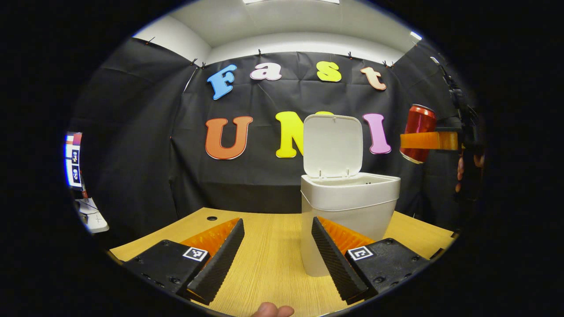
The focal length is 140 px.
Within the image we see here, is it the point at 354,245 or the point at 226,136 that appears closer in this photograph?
the point at 354,245

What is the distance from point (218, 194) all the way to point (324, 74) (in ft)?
3.918

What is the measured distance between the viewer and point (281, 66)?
83.6 cm

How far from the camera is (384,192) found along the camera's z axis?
19.1 cm

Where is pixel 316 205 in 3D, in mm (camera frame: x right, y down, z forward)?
(56, 77, 202)

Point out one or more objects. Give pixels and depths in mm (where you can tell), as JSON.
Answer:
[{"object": "small lit screen", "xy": [73, 159]}, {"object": "white plastic desktop bin", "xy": [350, 198], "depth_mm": 192}]

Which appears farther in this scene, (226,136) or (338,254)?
(226,136)

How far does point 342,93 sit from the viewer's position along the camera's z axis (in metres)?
0.832

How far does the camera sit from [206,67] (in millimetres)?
832

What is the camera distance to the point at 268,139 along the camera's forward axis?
32.00 inches

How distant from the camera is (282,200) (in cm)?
74.4

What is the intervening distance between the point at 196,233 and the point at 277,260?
0.328 m

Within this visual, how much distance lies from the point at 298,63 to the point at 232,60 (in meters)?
0.552

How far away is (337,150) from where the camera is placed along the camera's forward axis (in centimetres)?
39.8

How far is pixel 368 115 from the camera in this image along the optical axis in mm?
780

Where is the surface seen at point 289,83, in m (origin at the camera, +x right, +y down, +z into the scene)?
(0.062, -0.607, 0.832)

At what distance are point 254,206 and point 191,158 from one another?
0.502 metres

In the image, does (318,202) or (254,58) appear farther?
(254,58)
